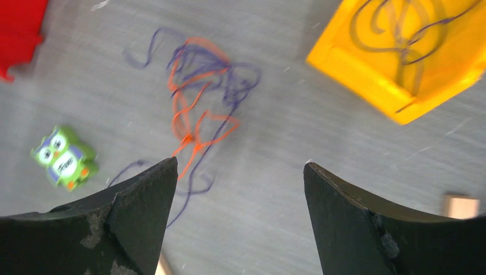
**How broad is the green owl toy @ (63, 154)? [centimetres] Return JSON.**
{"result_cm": 7.1}

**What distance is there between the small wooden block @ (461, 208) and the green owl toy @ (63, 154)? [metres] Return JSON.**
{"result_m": 0.454}

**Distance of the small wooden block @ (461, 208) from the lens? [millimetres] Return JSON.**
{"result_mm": 262}

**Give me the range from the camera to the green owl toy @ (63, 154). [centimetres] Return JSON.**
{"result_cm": 29.4}

